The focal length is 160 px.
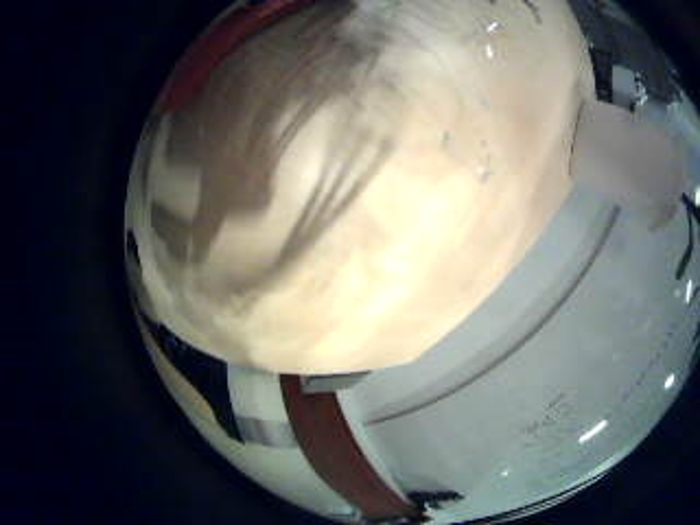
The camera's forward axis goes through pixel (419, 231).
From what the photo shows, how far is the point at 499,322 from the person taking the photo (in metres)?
0.63

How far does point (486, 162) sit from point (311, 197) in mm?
121

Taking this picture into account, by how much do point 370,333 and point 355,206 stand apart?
0.525ft

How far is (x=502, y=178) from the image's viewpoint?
0.14 metres

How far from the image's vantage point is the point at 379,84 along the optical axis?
5.8 cm

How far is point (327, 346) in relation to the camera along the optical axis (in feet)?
0.48

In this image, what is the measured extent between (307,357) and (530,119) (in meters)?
0.35

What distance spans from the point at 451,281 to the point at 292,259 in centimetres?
16.3

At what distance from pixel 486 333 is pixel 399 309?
2.263ft

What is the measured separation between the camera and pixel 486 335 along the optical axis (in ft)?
2.08

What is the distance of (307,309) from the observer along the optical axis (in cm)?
10.6

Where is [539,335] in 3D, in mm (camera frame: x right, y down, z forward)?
(489, 429, 501)

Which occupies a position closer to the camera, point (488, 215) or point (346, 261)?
point (346, 261)

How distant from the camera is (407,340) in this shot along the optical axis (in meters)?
0.24

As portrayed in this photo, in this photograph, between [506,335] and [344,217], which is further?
[506,335]

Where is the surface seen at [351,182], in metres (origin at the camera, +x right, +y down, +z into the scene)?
(-0.035, -0.025, 0.079)

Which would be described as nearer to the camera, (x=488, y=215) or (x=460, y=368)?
(x=488, y=215)

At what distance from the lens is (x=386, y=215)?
99mm

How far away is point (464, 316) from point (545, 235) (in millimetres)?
599

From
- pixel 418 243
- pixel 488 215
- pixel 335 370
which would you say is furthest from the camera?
pixel 335 370

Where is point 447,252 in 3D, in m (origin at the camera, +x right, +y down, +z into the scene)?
(0.026, 0.020, 0.152)

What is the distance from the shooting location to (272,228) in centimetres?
6.8

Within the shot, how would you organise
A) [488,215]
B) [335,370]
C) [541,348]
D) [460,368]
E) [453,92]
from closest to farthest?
[453,92], [488,215], [335,370], [541,348], [460,368]
